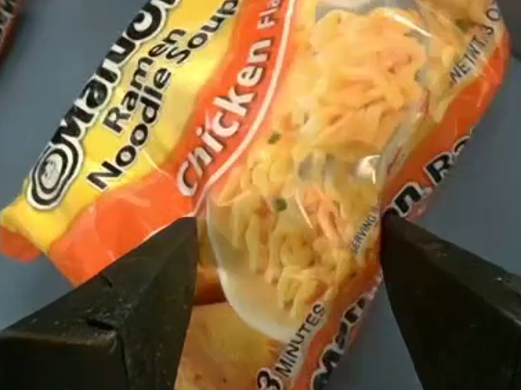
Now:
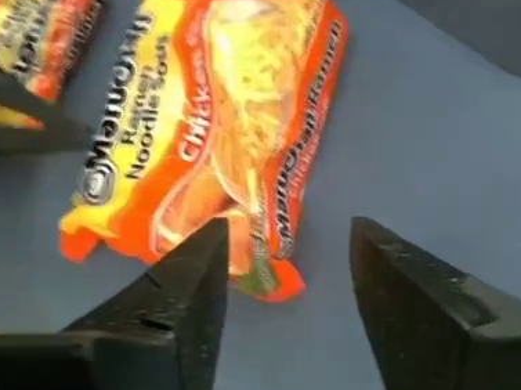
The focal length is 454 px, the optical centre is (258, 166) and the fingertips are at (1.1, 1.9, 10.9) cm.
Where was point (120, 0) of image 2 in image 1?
[41, 11]
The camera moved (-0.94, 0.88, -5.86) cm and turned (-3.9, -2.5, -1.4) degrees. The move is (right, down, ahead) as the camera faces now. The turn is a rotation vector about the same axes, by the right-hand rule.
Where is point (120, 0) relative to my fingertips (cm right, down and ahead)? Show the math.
Match in image 1: (41, 11)
Lens distortion: small
Corrected for the turn = (41, 11) rotated by (3.9, 2.5, 1.4) degrees = (64, -26)
Disparity in x = 64 - 120 = -56 px
Pixels from centre = 64 - 258 = -194 px
Depth = (focal length * move right - pixels from centre * move ahead) / disparity = (454 * (-0.94) - (-194) * (-5.86)) / (-56) = (-426.76 - 1136.84) / (-56) = -1563.6 / (-56) = 27.9 cm
Right of the camera = (x - centre x) * depth / focal length = (120 - 258) * 27.9 / 454 = -8.5 cm
Down from the camera = (y - centre y) * depth / focal length = (0 - 166) * 27.9 / 454 = -10.2 cm
Offset = (right, down, depth) - fingertips = (-8.5, -10.2, 27.9) - (1.1, 1.9, 10.9) = (-9.6, -12.1, 17.0) cm
Is that point where the fingertips would close? no
